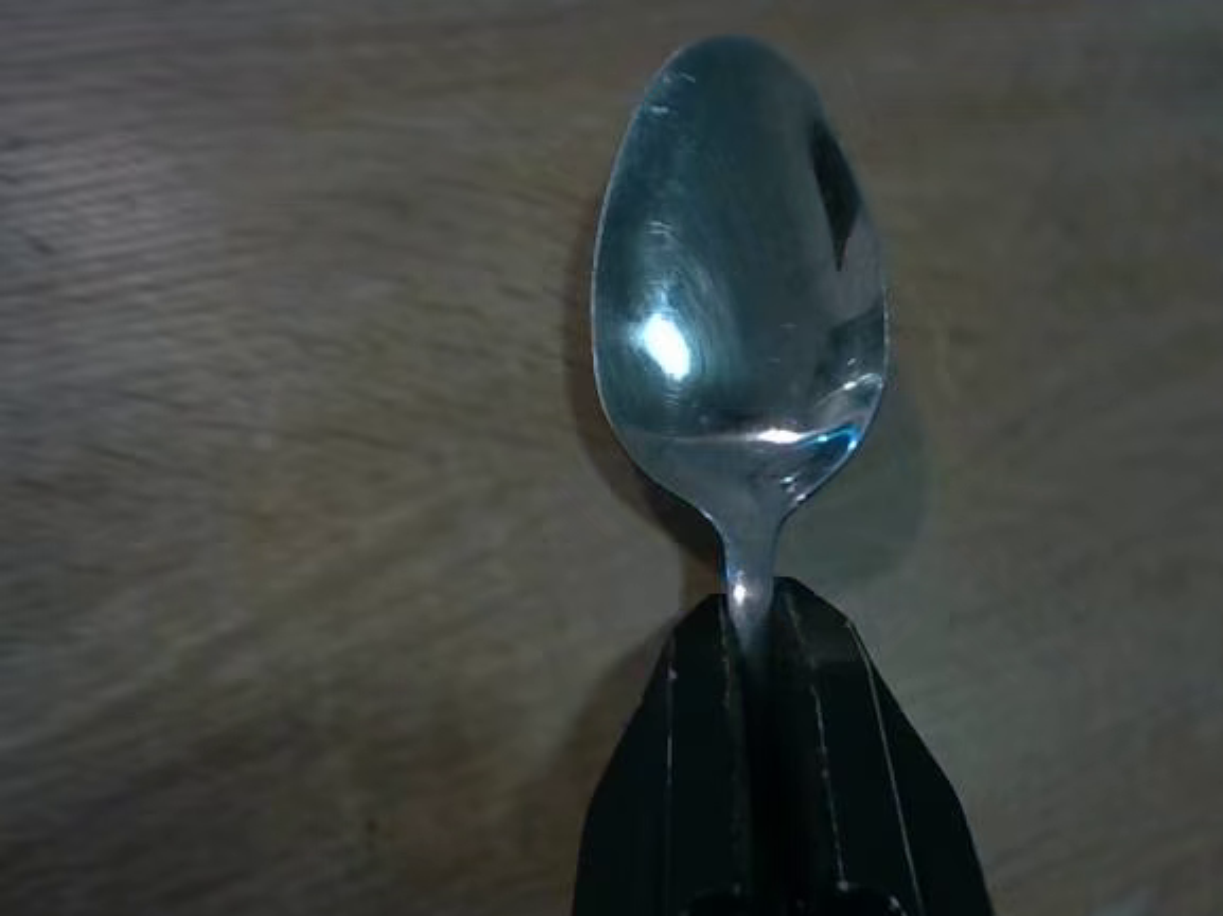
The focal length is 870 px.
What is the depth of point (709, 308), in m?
0.11
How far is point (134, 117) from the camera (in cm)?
10.7
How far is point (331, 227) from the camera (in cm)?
10.4
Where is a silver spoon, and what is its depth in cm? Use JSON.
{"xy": [736, 259], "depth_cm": 10.7}
